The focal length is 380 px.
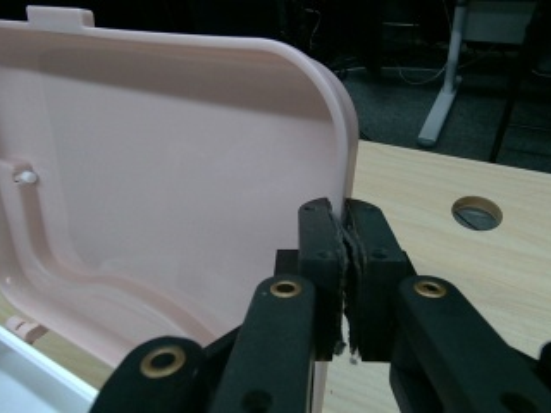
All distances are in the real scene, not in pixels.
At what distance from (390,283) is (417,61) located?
2.054m

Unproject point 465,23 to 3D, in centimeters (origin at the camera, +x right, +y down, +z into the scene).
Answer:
(72.2, -69.6, 135.8)

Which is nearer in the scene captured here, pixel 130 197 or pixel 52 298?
pixel 130 197

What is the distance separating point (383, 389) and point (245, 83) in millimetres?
248

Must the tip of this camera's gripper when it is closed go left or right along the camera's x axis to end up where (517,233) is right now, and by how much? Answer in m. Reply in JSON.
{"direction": "right", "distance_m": 0.221}

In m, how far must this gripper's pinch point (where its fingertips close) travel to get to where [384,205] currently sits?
0.313

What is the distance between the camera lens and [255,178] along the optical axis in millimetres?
165

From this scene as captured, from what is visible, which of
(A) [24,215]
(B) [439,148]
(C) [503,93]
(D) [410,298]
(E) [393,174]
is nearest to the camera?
(D) [410,298]

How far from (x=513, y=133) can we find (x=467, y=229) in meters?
1.291

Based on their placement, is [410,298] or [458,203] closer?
[410,298]

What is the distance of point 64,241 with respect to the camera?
246 mm

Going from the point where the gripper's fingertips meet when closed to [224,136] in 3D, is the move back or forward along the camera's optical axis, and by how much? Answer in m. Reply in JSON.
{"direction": "forward", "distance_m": 0.055}

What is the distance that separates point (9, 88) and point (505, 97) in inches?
70.87

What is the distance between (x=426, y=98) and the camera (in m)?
1.627

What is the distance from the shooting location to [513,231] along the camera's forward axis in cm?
35.3

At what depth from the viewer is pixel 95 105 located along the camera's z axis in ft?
0.654

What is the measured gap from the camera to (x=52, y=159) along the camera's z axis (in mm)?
227

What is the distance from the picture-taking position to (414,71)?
5.868 feet

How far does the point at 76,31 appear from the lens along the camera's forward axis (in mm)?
167

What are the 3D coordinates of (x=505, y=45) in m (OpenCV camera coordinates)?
(1.072, -0.752, 1.654)

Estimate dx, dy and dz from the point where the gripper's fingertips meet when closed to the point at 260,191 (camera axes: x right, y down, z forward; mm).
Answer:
(-24, -13, 54)

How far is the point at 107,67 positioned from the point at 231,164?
0.079m

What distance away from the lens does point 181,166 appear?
0.604 ft

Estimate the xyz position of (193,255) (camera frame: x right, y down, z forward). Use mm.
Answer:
(-42, 25, 197)

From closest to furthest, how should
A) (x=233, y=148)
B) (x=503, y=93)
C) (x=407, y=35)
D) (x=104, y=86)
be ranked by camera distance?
(x=233, y=148)
(x=104, y=86)
(x=503, y=93)
(x=407, y=35)

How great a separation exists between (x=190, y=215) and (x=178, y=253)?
0.025 metres

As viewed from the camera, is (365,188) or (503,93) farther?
(503,93)
